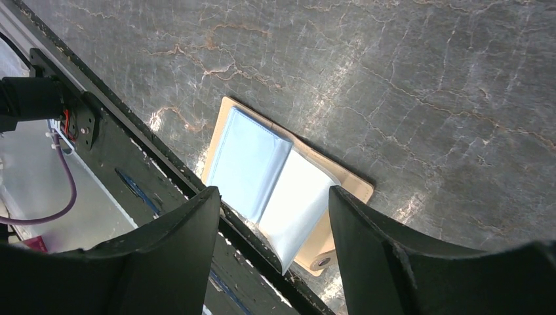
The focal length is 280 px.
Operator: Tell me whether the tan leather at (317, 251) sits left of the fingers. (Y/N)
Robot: N.
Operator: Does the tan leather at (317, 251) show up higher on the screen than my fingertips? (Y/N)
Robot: N.
